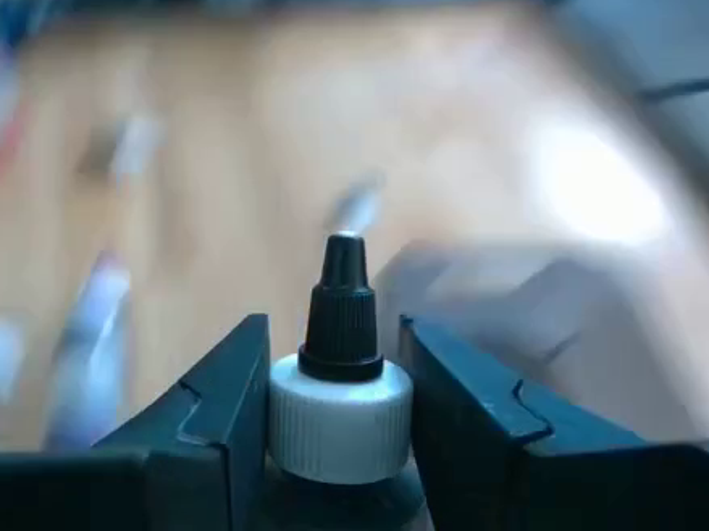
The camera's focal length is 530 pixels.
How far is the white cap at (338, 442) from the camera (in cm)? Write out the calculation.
Actual size ~ 1.6 cm
Opposite edges: (336, 483), (341, 383)
Size in the image = sqrt((341 - 336)**2 + (483 - 383)**2) = 100 px
Distance from the camera = focal length * actual size / size in the image = 530 * 1.6 / 100 = 8.5 cm
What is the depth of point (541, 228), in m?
0.404
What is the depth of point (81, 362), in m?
0.278
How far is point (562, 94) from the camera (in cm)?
50.9
